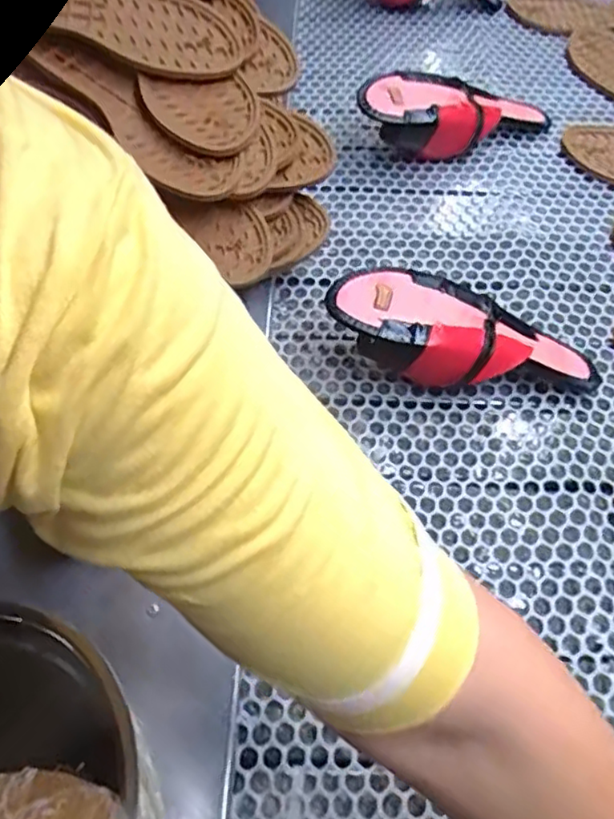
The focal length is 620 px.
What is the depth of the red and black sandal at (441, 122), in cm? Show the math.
Edge pixels: (357, 97), (549, 125)
Actual span ~ 21.0 cm
Span in pixels = sqrt((549 - 357)**2 + (125 - 97)**2) = 194 px
Distance = focal length * actual span / span in pixels = 620 * 21.0 / 194 = 67.1 cm
